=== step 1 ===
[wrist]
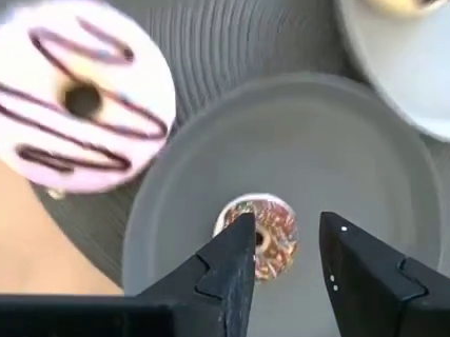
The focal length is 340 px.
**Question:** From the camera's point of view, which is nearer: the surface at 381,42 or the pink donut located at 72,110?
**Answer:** the pink donut located at 72,110

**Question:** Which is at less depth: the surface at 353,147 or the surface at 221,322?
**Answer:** the surface at 221,322

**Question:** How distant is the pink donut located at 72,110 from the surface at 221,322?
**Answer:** 127 mm

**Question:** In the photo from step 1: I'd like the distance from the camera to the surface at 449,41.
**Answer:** 226 mm

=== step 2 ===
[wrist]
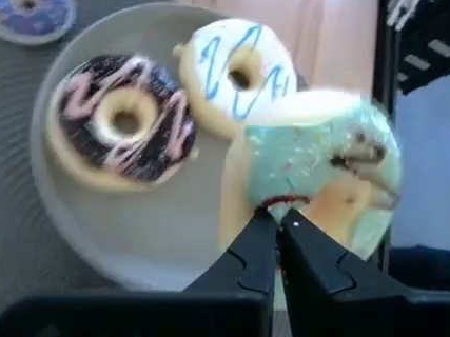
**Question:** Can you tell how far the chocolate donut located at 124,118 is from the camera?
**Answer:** 209 mm

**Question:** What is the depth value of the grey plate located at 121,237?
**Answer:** 207 mm

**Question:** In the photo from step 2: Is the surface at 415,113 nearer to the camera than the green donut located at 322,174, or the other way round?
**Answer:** the green donut located at 322,174

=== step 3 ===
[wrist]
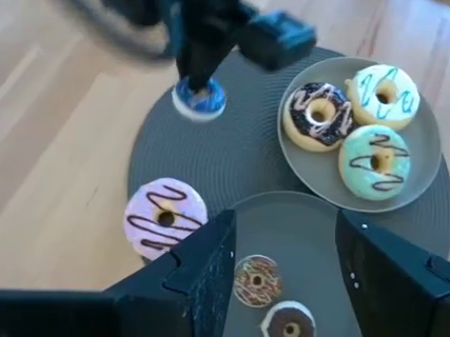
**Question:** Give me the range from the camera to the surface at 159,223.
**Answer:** 341 mm

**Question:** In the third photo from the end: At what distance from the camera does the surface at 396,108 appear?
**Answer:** 193 mm

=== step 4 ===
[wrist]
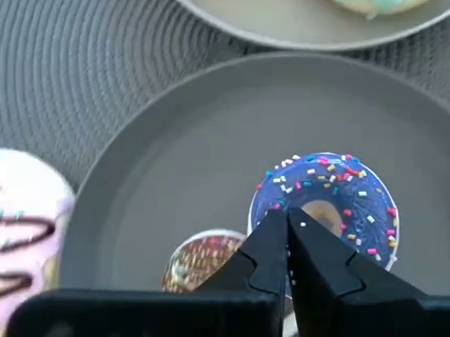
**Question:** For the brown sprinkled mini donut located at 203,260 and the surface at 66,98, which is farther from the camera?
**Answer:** the surface at 66,98

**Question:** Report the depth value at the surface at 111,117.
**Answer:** 183 mm

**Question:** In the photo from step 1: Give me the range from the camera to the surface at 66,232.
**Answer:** 177 mm

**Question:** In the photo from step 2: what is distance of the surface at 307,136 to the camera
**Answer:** 106 mm

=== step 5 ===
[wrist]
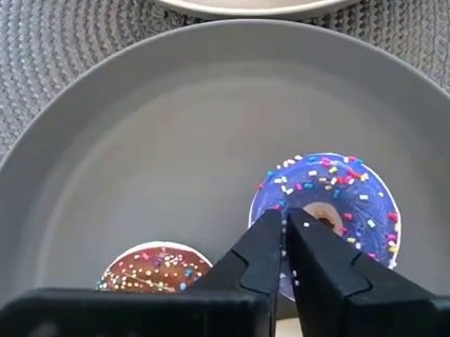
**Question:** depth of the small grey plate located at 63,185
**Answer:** 139 mm

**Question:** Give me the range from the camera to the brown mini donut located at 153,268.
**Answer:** 117 mm

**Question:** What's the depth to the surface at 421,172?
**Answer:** 123 mm

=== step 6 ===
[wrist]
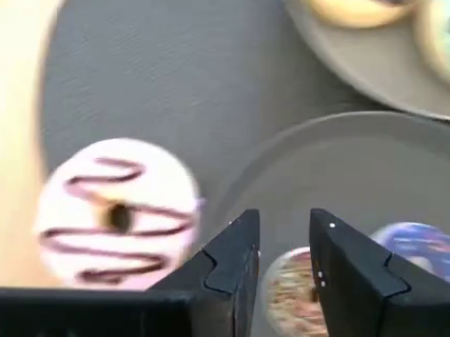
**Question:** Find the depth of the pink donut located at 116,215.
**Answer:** 177 mm

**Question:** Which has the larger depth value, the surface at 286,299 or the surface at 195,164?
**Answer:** the surface at 195,164

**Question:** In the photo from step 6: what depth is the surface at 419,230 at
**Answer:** 175 mm

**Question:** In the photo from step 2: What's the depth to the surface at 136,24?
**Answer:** 230 mm

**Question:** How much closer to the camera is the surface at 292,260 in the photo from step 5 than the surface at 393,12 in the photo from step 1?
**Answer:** 101 mm

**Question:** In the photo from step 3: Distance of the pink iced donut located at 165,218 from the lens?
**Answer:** 344 mm

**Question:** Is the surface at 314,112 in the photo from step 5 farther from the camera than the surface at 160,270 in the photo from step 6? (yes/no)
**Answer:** no

